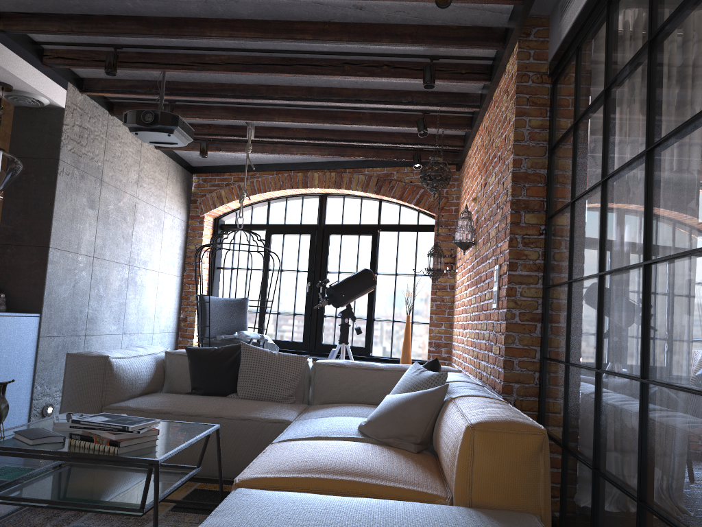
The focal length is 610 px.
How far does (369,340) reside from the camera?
6793 millimetres

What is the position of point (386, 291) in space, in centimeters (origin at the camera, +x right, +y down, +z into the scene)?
(266, 181, 4492)

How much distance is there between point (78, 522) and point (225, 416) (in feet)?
3.29

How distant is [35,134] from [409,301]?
134ft

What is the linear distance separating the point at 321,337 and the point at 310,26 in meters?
4.03

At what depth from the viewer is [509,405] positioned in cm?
257

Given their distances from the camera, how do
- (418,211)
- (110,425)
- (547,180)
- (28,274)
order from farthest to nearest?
(418,211)
(28,274)
(547,180)
(110,425)

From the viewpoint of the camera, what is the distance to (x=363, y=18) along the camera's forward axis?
3.60 metres

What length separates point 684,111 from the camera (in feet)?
5.82

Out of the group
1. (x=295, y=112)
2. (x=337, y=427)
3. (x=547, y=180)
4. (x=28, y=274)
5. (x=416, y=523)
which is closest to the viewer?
(x=416, y=523)

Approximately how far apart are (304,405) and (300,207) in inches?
1661

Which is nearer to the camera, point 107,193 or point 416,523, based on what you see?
point 416,523

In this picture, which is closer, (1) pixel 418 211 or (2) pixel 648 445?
(2) pixel 648 445

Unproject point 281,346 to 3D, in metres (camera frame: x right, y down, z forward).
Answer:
(-0.82, 0.94, 7.19)

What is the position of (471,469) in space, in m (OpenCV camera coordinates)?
(0.41, 0.68, 2.05)

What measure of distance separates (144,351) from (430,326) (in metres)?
3.10

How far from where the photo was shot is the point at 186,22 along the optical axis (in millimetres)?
3730

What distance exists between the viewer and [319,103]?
4.72 meters

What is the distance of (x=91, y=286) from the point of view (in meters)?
5.22

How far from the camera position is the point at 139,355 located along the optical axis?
3984mm

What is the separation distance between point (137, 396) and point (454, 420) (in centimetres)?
232

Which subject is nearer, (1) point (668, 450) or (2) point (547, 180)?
(1) point (668, 450)

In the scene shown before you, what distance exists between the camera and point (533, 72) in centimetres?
341
